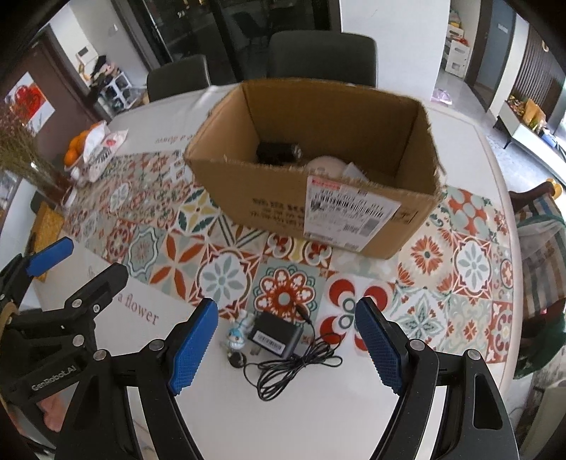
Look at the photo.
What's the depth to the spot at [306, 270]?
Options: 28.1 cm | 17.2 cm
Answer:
28.1 cm
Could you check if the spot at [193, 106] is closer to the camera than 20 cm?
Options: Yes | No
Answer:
No
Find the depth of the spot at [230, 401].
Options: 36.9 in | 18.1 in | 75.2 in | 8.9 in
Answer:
8.9 in
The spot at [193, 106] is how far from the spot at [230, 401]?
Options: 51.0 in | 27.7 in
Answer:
27.7 in
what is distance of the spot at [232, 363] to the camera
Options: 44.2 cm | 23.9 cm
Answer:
23.9 cm
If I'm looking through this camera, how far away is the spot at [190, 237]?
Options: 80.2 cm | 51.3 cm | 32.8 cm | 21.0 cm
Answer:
32.8 cm
